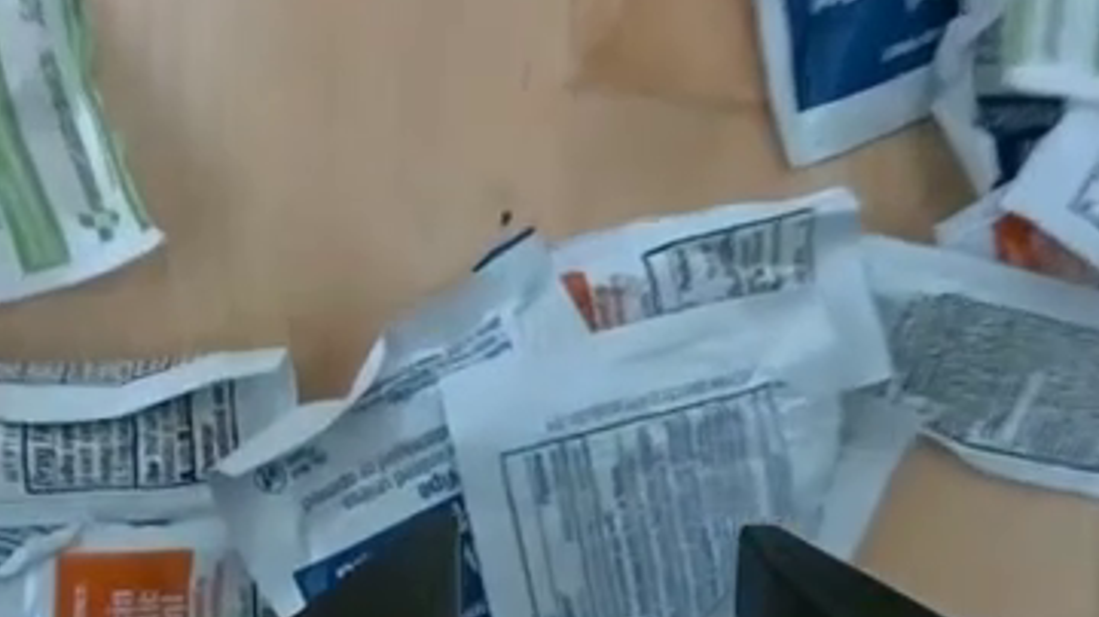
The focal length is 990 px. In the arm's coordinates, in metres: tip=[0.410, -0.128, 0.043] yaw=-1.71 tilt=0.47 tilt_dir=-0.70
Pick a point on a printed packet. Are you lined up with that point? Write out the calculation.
Printed packet: pixel (642, 493)
Spot straight below the gripper: (575, 550)
Offset right in the image: about 0.008 m
Offset up in the image: about 0.007 m
Image right, in the arm's axes = (cos(yaw), sin(yaw)) = (cos(-1.71), sin(-1.71)) = (-0.139, -0.990)
Image up, in the arm's axes = (-sin(yaw), cos(yaw)) = (0.990, -0.139)
Move = offset right * image right + offset up * image up = 0.008 * (-0.139, -0.990) + 0.007 * (0.990, -0.139) = (0.006, -0.009) m
Goal = tip + move = (0.410, -0.128) + (0.006, -0.009) = (0.416, -0.137) m
Distance to move = sqrt(0.006^2 + (-0.009)^2) = 0.011 m
Lined up (within 0.02 m)? 0.011 < 0.02, so yes
